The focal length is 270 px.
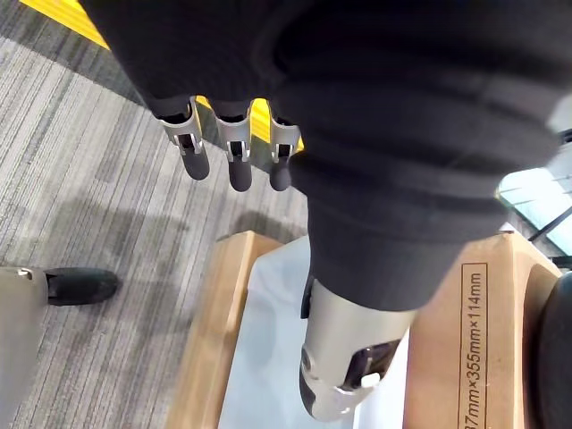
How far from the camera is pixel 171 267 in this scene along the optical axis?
62.6cm

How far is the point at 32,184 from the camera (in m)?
0.526

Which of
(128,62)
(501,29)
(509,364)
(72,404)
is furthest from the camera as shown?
(72,404)

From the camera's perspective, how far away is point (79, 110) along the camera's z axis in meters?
0.585

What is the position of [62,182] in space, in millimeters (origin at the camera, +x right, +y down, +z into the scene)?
(-468, -82, 549)

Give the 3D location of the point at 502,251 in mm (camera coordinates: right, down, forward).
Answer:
(160, 22, 207)

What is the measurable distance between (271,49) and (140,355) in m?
0.678

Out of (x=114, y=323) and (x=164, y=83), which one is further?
(x=114, y=323)

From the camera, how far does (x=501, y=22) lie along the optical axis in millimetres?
42

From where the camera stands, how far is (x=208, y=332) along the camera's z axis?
0.532 m

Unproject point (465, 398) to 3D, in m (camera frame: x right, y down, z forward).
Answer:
(0.126, 0.129, 0.198)

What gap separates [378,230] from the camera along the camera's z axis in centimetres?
6.4

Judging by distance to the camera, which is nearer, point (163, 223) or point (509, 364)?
point (509, 364)

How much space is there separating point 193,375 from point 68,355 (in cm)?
24.0

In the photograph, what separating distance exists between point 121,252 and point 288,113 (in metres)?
0.638

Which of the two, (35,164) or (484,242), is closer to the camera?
(484,242)

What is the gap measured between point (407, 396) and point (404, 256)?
219 millimetres

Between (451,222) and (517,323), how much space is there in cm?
18.7

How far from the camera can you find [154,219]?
62.4cm

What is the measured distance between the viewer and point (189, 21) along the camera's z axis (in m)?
0.058

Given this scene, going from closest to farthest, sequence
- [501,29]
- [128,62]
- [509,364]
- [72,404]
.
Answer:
[501,29], [128,62], [509,364], [72,404]

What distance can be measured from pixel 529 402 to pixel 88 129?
2.606 ft

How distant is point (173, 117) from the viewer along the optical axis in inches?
4.88
